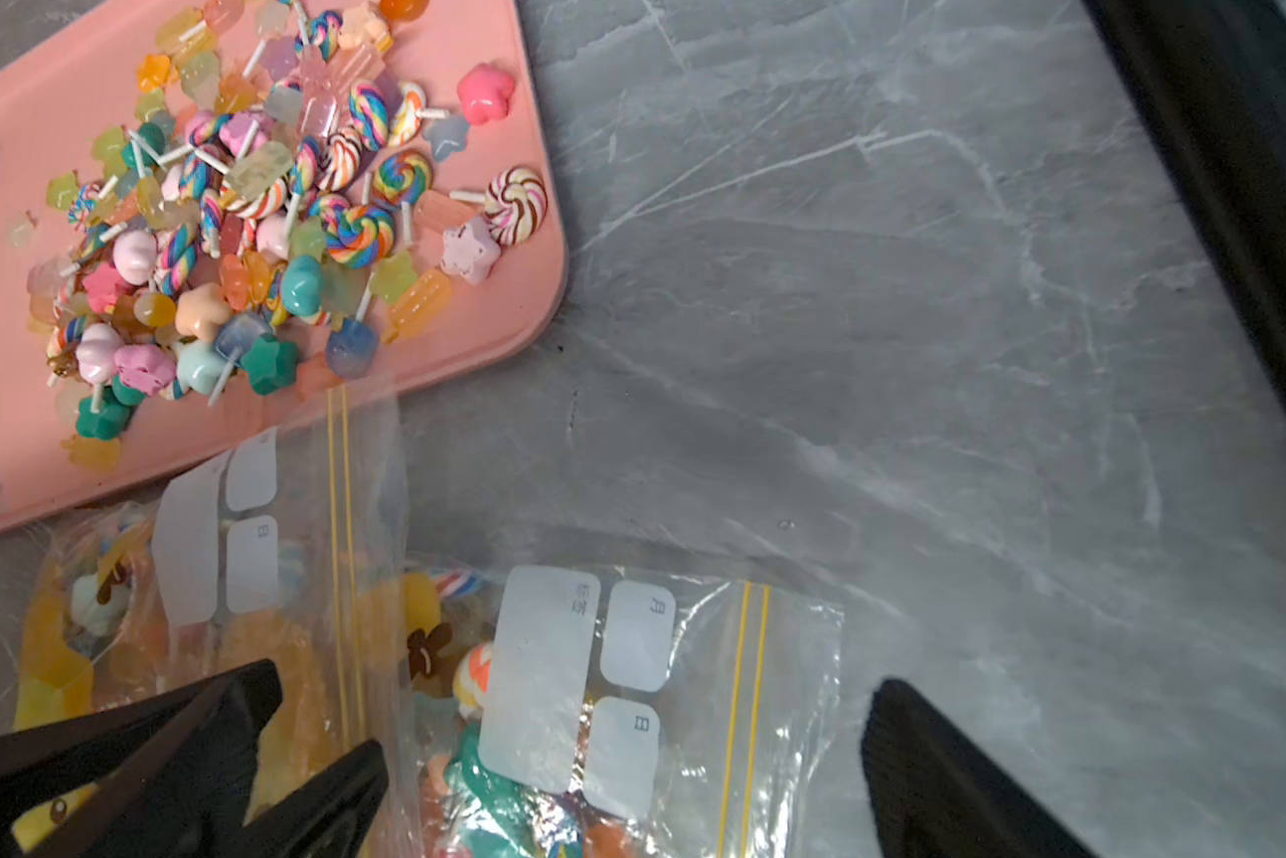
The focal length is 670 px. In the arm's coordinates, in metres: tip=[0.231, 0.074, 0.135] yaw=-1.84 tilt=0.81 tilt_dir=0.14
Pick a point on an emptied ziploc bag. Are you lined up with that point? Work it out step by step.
Emptied ziploc bag: at (626, 701)
Where the gripper would land if it went straight down: (707, 625)
Gap right in the image ~ -0.024 m
Gap up in the image ~ -0.020 m
Image right, in the arm's axes = (cos(yaw), sin(yaw)) = (cos(-1.84), sin(-1.84)) = (-0.266, -0.964)
Image up, in the arm's axes = (-sin(yaw), cos(yaw)) = (0.964, -0.266)
Move = gap right * image right + gap up * image up = -0.024 * (-0.266, -0.964) + (-0.020) * (0.964, -0.266) = (-0.013, 0.028) m
Target = tip + move = (0.231, 0.074) + (-0.013, 0.028) = (0.218, 0.102) m
Length of the move = sqrt((-0.013)**2 + 0.028**2) = 0.031 m
Lined up (within 0.02 m)? 0.031 >= 0.02, so no
